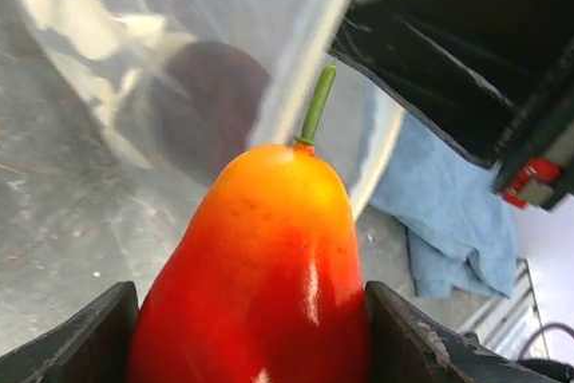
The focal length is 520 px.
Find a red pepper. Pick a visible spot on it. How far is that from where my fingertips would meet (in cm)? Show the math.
Where the fingertips would meet: pixel (250, 293), depth ≈ 14.9 cm
Red pepper: pixel (248, 360), depth ≈ 10.8 cm
Forward = object depth - fingertip depth = 10.8 - 14.9 = -4.1 cm
Right of the fingertips ≈ 0.0 cm
Down from the fingertips ≈ 0.9 cm
Straight-line distance = √(forward² + right² + down²) = √((-4.1)² + 0.0² + 0.9²) = 4.2 cm
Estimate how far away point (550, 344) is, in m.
0.780
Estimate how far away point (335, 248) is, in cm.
11.6
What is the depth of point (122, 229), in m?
0.328
